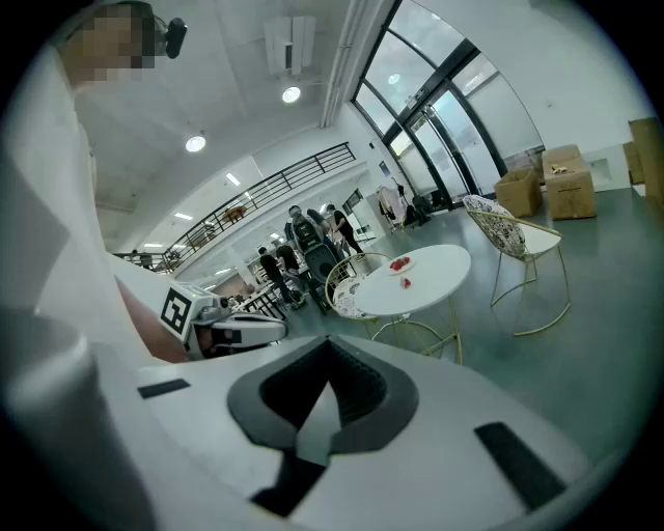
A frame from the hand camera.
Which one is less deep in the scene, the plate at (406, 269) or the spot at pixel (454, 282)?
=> the spot at pixel (454, 282)
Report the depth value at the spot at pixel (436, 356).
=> 777 millimeters
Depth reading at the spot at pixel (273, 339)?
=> 196 millimeters
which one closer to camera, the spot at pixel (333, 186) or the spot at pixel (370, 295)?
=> the spot at pixel (370, 295)
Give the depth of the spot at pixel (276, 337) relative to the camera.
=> 199 millimeters
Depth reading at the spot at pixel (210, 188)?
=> 4244 millimeters
